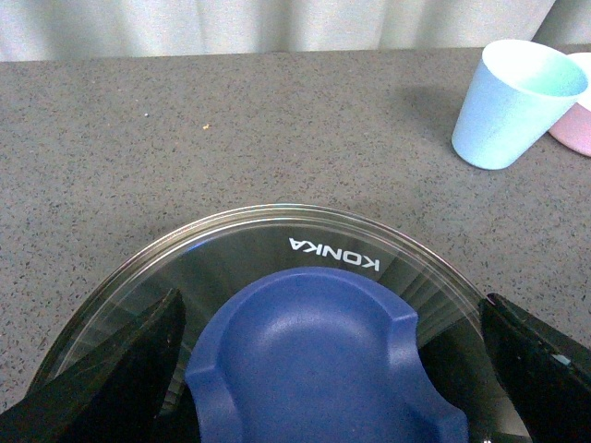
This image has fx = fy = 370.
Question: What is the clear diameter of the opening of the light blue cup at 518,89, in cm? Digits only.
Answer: 6.8

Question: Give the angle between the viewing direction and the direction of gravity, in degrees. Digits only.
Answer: 38

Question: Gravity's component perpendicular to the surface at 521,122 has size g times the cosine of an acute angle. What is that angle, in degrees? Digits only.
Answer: 81

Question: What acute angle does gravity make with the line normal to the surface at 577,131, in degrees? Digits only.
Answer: 77

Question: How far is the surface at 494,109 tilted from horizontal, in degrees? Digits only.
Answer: 82

